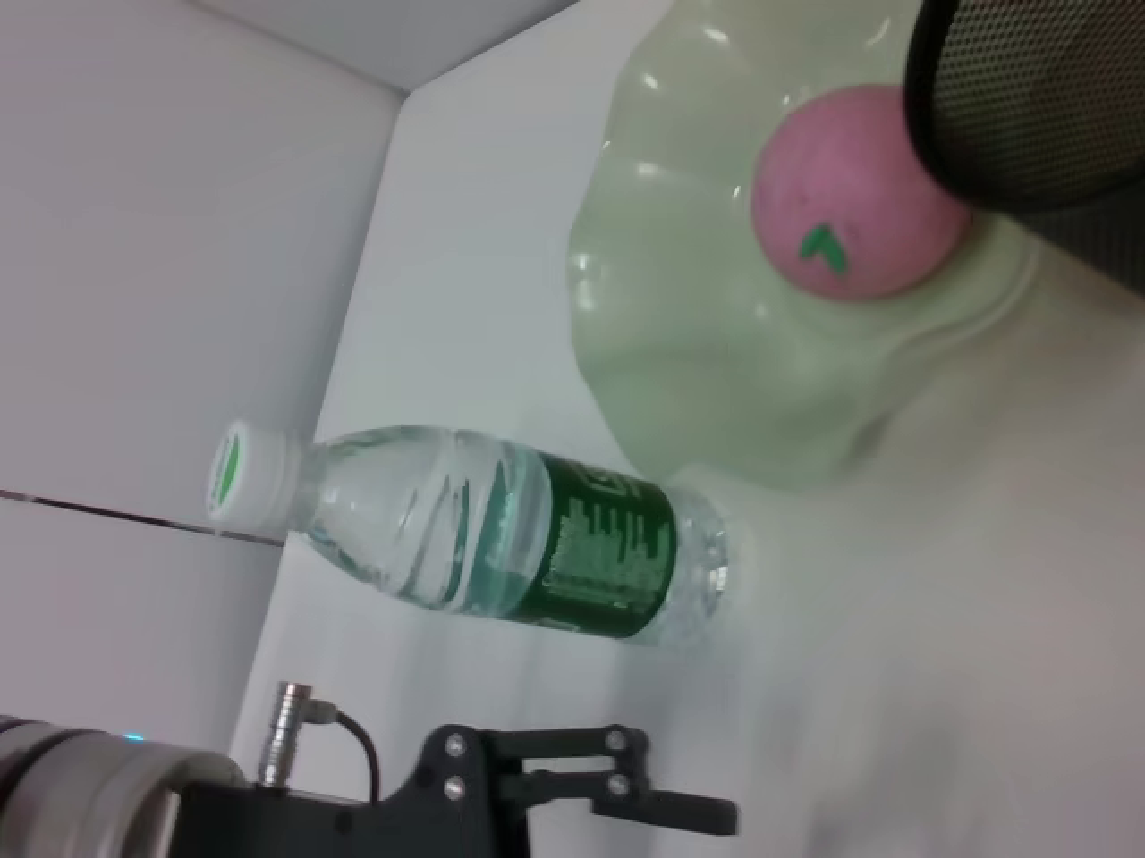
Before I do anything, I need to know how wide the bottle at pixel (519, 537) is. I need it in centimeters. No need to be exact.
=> Best guess: 6 centimeters.
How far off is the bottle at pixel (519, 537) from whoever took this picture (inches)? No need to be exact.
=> 13 inches, roughly.
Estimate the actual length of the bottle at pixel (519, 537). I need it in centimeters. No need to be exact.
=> Roughly 18 centimeters.
